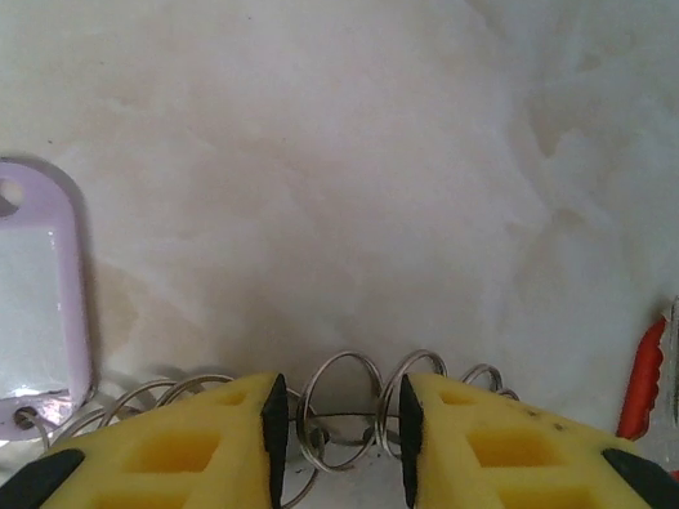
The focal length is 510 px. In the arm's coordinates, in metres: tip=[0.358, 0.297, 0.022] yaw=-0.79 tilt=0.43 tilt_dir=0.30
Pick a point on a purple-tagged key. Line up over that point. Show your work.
Purple-tagged key: at (4, 257)
Spot straight below the gripper: (332, 372)
Error right in the image ≈ -0.060 m
Error up in the image ≈ 0.027 m
Image right, in the arm's axes = (cos(yaw), sin(yaw)) = (cos(-0.79), sin(-0.79)) = (0.704, -0.710)
Image up, in the arm's axes = (-sin(yaw), cos(yaw)) = (0.710, 0.704)
Move = error right × image right + error up × image up = -0.060 × (0.704, -0.710) + 0.027 × (0.710, 0.704) = (-0.023, 0.062) m
New position = tip + move = (0.358, 0.297) + (-0.023, 0.062) = (0.335, 0.359) m
Length of the move = √((-0.023)² + 0.062²) = 0.066 m
Already lined up (within 0.02 m)? 0.066 ≥ 0.02, so no
